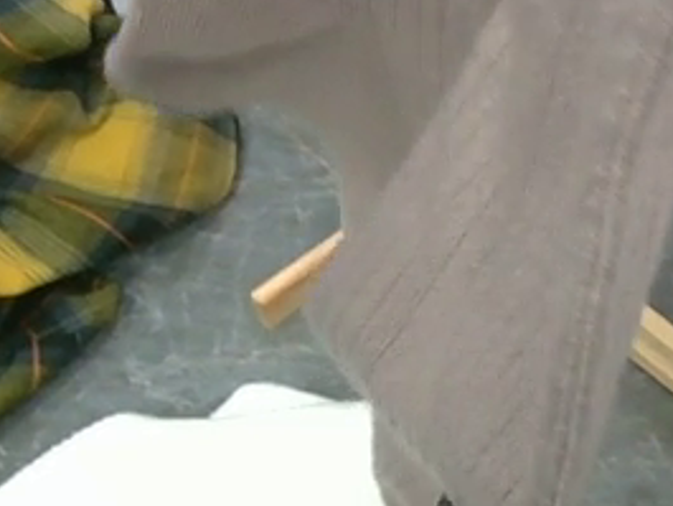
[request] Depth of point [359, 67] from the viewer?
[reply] About 18.6 centimetres
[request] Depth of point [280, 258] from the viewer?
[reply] About 61.1 centimetres
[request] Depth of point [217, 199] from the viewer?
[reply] About 63.4 centimetres
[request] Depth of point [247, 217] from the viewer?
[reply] About 63.2 centimetres
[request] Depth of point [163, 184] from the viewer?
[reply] About 61.8 centimetres
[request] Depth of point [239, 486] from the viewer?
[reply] About 47.1 centimetres
